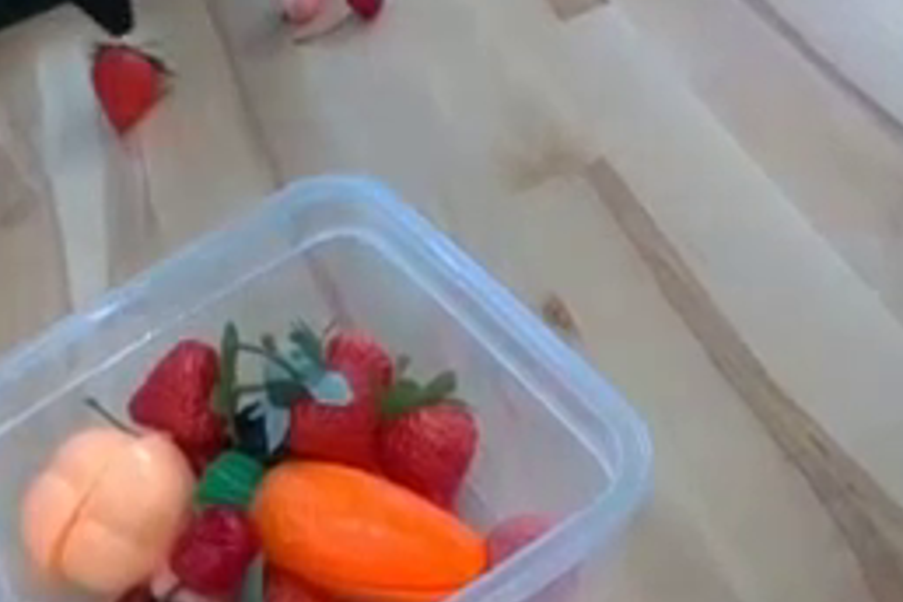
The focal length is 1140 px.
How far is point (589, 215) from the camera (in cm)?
42.2
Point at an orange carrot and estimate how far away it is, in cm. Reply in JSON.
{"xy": [365, 526], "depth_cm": 31.9}
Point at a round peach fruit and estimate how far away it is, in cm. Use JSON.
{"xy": [103, 498], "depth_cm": 34.1}
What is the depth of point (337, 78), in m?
0.523
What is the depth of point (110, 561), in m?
0.341
